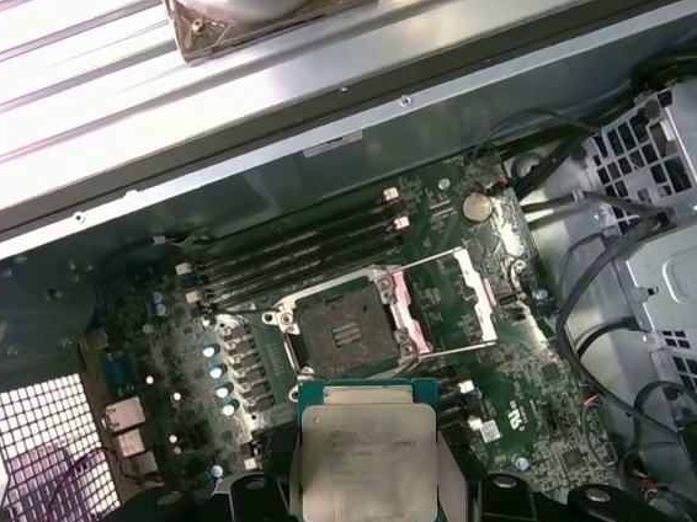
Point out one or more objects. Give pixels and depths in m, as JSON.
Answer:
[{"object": "green board", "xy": [509, 367], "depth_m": 0.334}]

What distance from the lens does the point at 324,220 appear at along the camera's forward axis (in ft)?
1.113

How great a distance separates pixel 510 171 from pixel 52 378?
32.9cm

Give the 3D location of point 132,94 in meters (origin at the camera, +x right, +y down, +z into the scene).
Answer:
(-0.167, -0.129, 0.373)

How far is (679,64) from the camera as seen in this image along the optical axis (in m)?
0.270

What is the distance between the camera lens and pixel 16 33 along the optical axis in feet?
1.228

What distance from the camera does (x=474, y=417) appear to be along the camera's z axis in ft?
1.031

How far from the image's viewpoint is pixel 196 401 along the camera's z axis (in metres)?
0.332

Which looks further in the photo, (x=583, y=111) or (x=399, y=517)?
(x=583, y=111)

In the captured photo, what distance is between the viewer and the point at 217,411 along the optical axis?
13.03 inches

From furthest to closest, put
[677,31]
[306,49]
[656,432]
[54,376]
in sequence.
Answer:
[306,49], [656,432], [54,376], [677,31]

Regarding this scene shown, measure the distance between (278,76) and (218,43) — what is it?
0.166 ft

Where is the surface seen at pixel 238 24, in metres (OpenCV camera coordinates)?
(-0.083, -0.179, 0.364)

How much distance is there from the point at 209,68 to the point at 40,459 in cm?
28.7

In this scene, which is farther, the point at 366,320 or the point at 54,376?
the point at 366,320

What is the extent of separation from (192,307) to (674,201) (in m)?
0.308

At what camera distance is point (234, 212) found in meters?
0.302

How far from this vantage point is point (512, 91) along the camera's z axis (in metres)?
0.242
